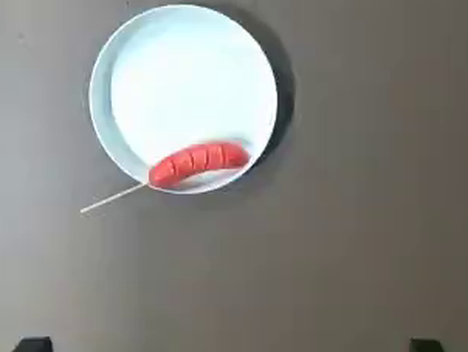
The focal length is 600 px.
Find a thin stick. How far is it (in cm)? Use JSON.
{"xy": [144, 185], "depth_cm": 61.9}
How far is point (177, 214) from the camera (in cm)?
62.3
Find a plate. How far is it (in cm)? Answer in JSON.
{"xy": [182, 78], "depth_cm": 59.8}
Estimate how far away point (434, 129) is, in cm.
59.6
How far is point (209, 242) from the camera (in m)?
0.626
